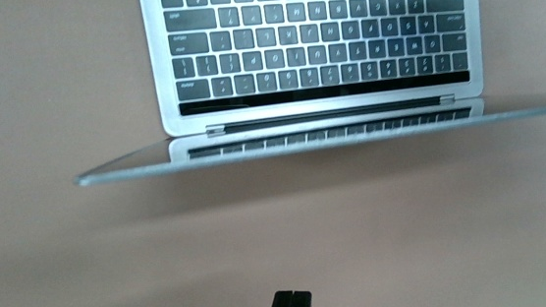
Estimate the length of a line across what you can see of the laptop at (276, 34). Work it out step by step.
Actual size ≈ 30.1 cm
Opposite edges: (146, 34), (479, 34)
Size in the image = 479 - 146 = 333 px
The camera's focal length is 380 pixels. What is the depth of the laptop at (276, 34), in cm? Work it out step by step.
Distance = focal length * actual size / size in the image = 380 * 30.1 / 333 = 34.3 cm
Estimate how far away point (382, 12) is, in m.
0.342
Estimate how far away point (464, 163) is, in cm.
38.8
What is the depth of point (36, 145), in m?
0.297
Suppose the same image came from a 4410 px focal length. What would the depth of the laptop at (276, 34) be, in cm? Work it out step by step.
Distance = focal length * actual size / size in the image = 4410 * 30.1 / 333 = 398.6 cm
